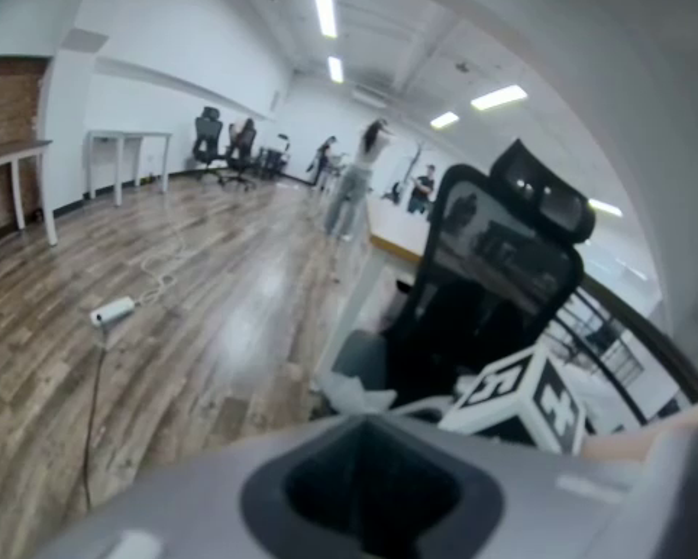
Determine whether the point at 262,288 or the point at 439,165 is closer to the camera. Use a full sentence.
Weighing the point at 262,288 against the point at 439,165 for camera distance, the nearer is the point at 262,288.
How far would I have to move to get from the point at 287,274 to the point at 274,300 in a straight line in centimetres? Use a full sentence.
A straight line from the point at 287,274 to the point at 274,300 would be 37 cm long.
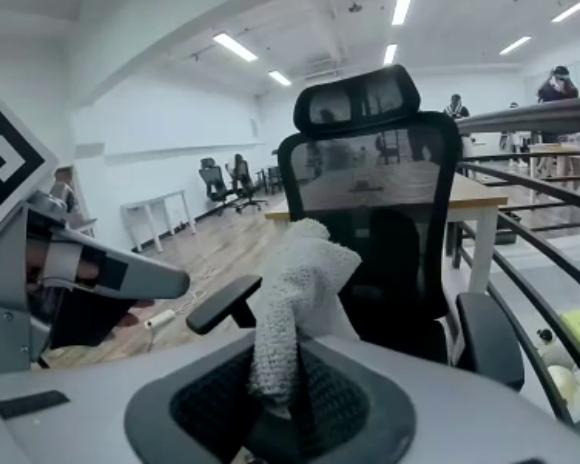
Determine whether the point at 344,147 or the point at 337,70 is closer to the camera. Use a full sentence.
Weighing the point at 344,147 against the point at 337,70 for camera distance, the nearer is the point at 344,147.
How far would I have to move to get from the point at 181,309 to the point at 266,208 in a straight line in centimetres? Use a full sentence.
A straight line from the point at 181,309 to the point at 266,208 would be 304 cm long.
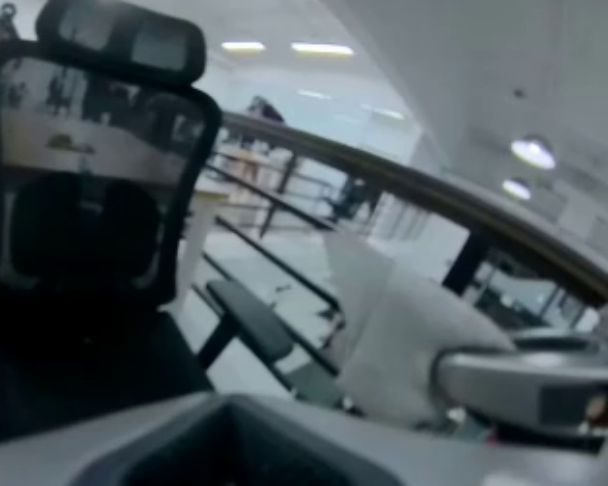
Determine whether the point at 134,261 or the point at 371,334 is closer to the camera. Use a full sentence.
Weighing the point at 134,261 against the point at 371,334 for camera distance, the nearer is the point at 371,334.
How far would I have to move to get from the point at 174,176 to the point at 134,261 in a straight line in centimetres? Use a full sentence.
A straight line from the point at 174,176 to the point at 134,261 would be 22 cm long.
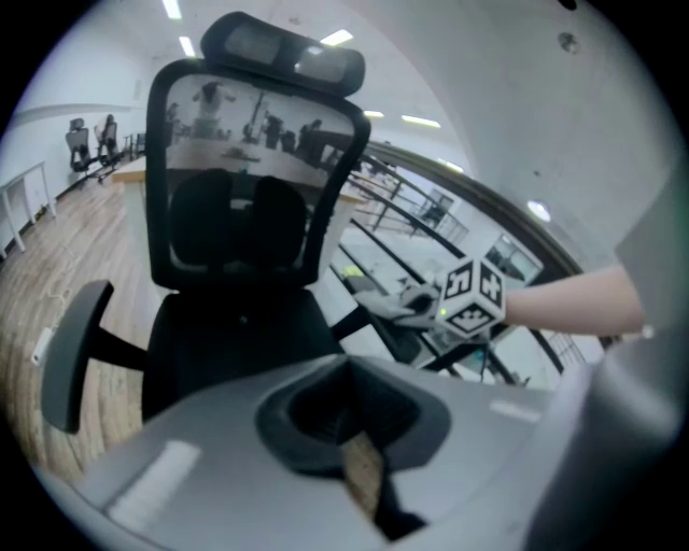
Determine whether the point at 491,237 or the point at 321,345 is closer to the camera. Use a full sentence.
Weighing the point at 491,237 against the point at 321,345 for camera distance, the nearer is the point at 321,345.
How far would I have to move to get from the point at 331,188 to the point at 321,345 in a straight line in centimetres? Use a full sentence.
A straight line from the point at 331,188 to the point at 321,345 would be 42 cm long.
